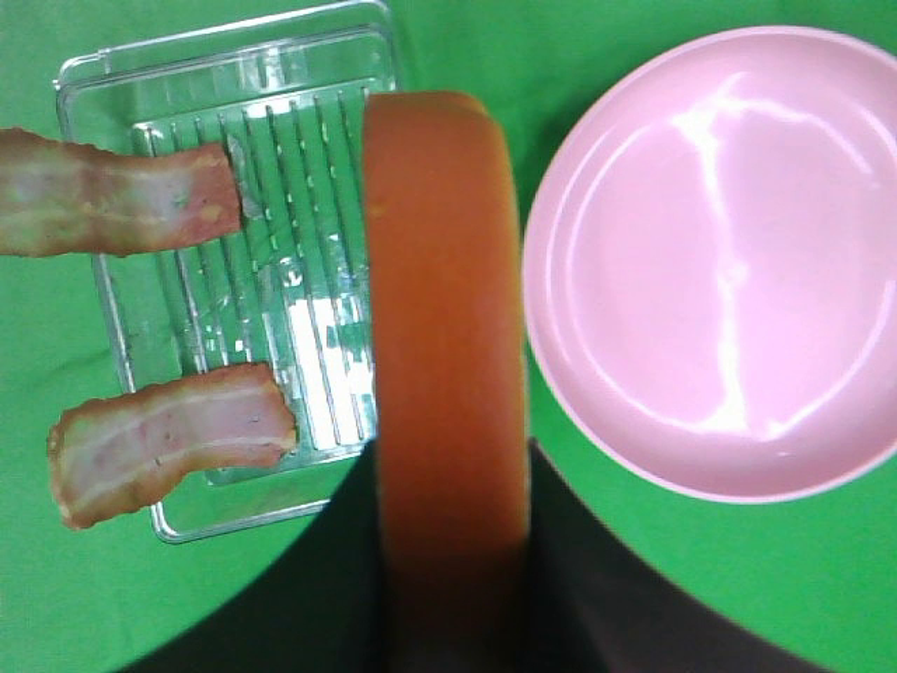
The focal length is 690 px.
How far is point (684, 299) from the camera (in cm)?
33.3
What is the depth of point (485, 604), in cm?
7.9
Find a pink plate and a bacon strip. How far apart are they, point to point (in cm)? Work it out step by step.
Pink plate: at (711, 246), depth ≈ 33.0 cm
Bacon strip: at (73, 196), depth ≈ 26.2 cm
Gap across the image ≈ 26.6 cm
Depth gap = 33.0 - 26.2 = 6.8 cm
Straight-line distance = sqrt(gap across the image^2 + depth gap^2) = sqrt(26.6^2 + 6.8^2) = 27.5 cm
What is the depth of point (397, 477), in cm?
7.6
